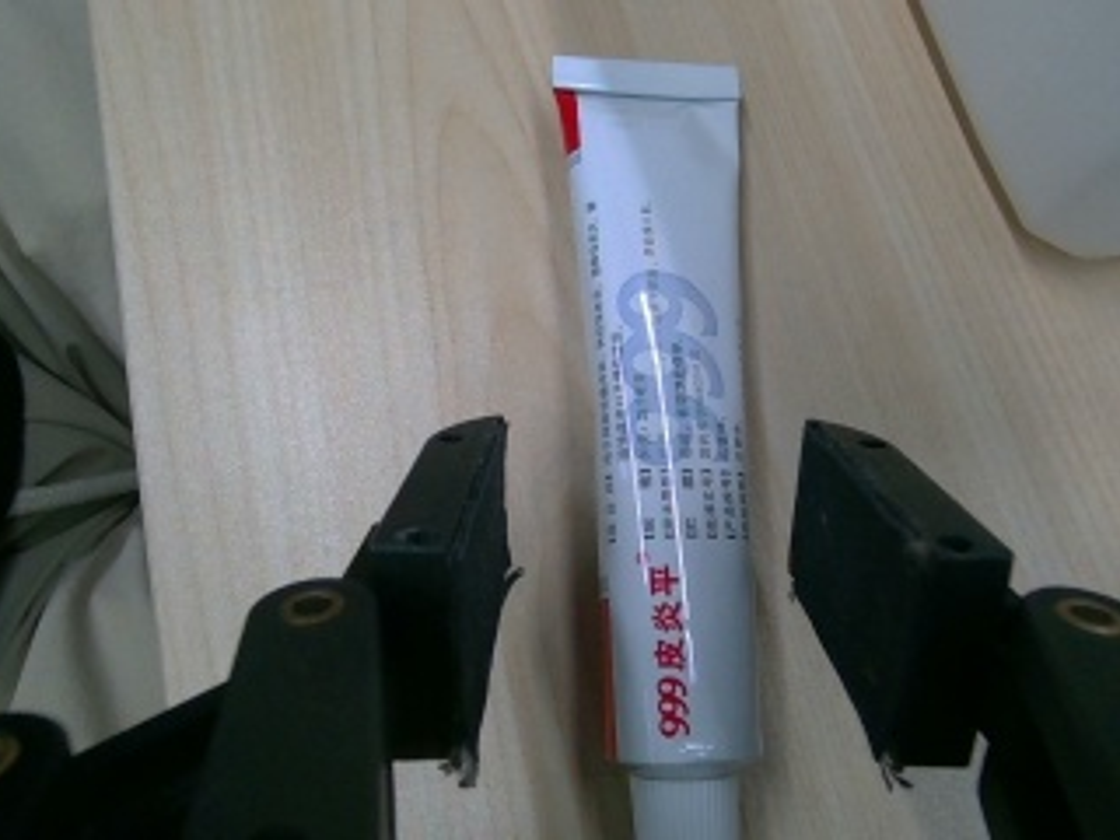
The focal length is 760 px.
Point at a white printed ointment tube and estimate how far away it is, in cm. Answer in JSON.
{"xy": [645, 113], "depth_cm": 13.4}
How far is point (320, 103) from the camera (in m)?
0.149
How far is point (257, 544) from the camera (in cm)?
12.7
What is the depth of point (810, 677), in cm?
11.9
